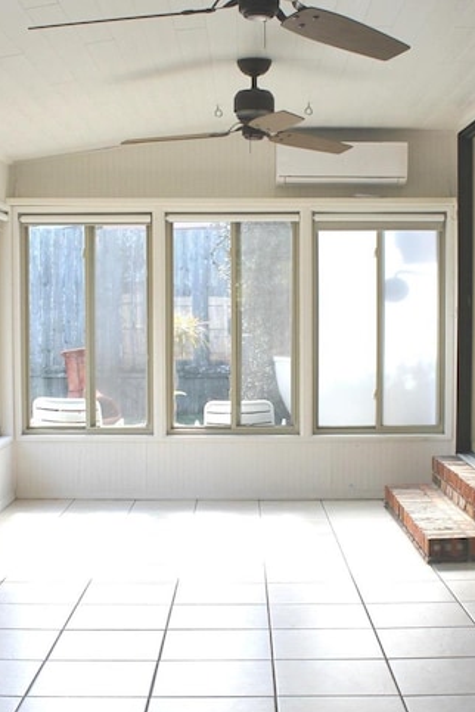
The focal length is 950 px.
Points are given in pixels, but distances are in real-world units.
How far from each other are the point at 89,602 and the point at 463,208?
4.30 metres

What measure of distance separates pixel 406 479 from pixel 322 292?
163 cm

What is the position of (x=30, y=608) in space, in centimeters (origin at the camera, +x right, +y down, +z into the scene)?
(-104, 126, 473)

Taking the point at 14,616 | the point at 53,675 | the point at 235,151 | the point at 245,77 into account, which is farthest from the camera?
the point at 235,151

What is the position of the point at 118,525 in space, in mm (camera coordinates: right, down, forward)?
(-831, 1187, 6619)

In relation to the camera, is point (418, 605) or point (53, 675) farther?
point (418, 605)

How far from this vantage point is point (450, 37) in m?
4.90

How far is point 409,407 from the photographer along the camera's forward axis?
763 centimetres

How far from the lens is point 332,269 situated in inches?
299

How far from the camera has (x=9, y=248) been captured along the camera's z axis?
24.5ft

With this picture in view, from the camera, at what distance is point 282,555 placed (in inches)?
228

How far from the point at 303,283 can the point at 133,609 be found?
356 centimetres

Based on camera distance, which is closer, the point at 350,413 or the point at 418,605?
the point at 418,605

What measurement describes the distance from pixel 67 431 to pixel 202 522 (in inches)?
61.9

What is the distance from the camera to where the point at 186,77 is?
5.60 meters

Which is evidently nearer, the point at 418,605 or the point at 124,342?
the point at 418,605

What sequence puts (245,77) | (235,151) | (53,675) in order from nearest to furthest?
(53,675), (245,77), (235,151)

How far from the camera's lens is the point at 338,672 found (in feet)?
12.7

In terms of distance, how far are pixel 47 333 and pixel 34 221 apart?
90 cm

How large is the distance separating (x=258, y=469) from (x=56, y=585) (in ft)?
8.97

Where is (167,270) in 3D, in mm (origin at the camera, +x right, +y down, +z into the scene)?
(-560, -682, 7577)

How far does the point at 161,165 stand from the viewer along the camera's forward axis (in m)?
7.51

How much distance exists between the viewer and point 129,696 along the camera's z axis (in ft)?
11.9
